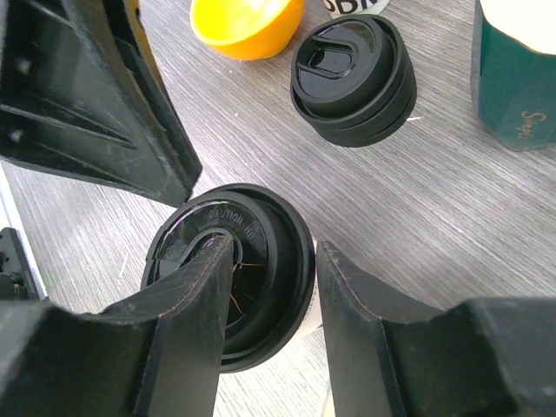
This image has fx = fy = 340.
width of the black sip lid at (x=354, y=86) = 3.4 inches
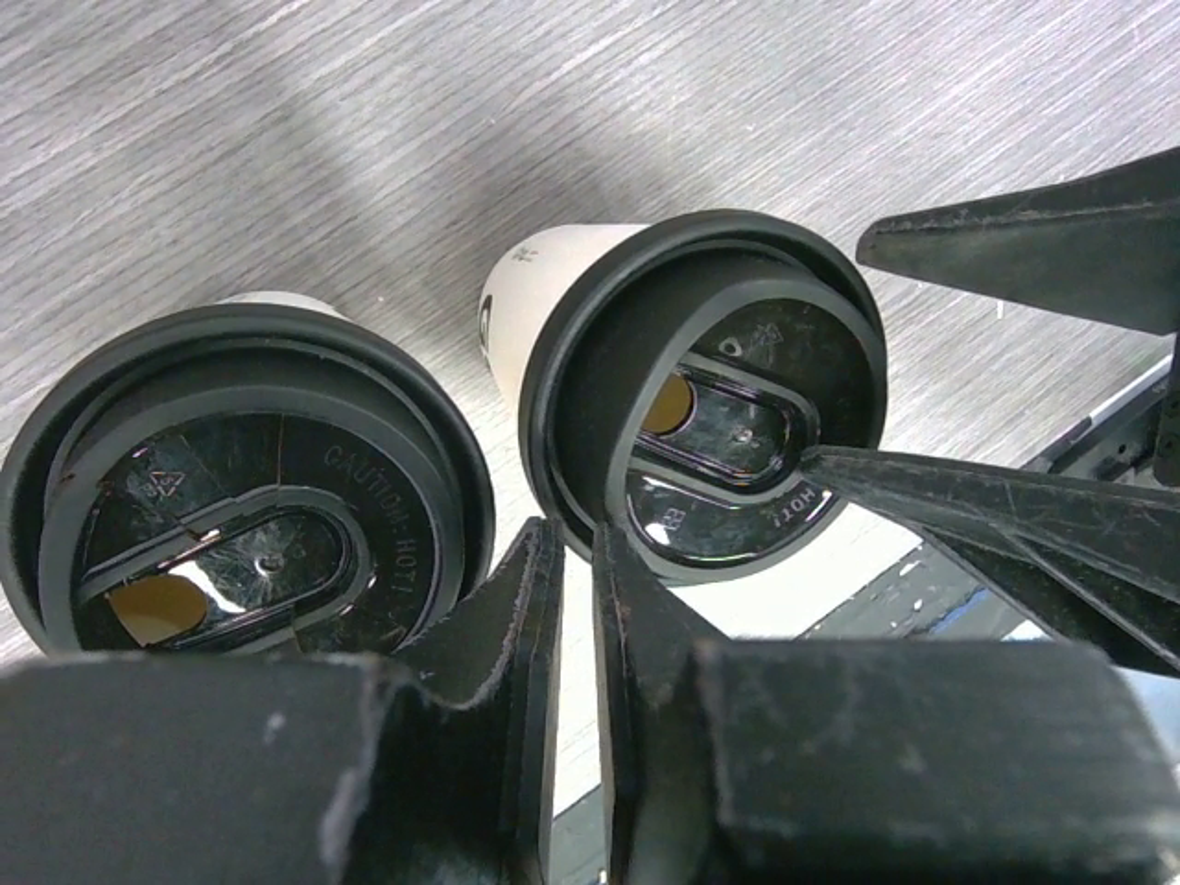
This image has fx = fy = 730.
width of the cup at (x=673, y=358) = 3.1 inches
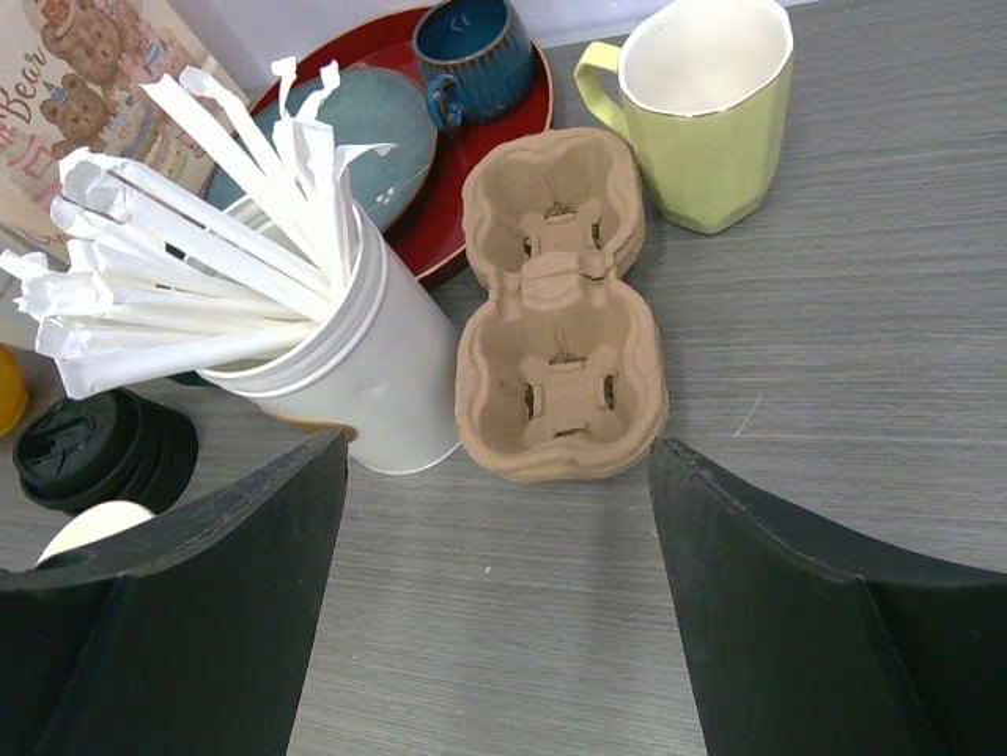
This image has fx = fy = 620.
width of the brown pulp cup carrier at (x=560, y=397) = 3.6 inches
